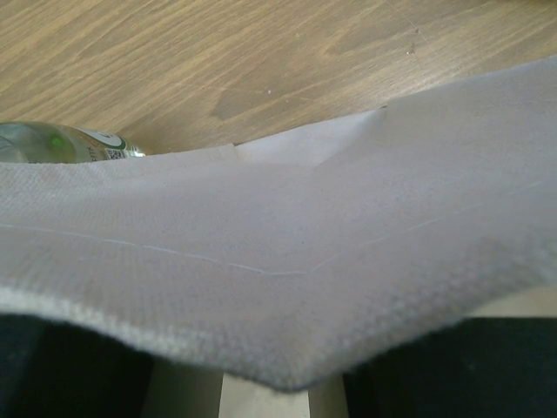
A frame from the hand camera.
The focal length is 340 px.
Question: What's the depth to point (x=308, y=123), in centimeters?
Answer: 28.1 cm

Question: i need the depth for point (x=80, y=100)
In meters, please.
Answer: 0.299 m

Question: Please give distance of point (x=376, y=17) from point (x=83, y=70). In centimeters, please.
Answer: 25.2 cm

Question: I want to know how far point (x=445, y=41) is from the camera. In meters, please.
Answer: 0.261 m

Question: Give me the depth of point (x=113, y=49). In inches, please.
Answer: 11.4 in

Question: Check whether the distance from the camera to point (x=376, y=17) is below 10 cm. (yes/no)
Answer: no

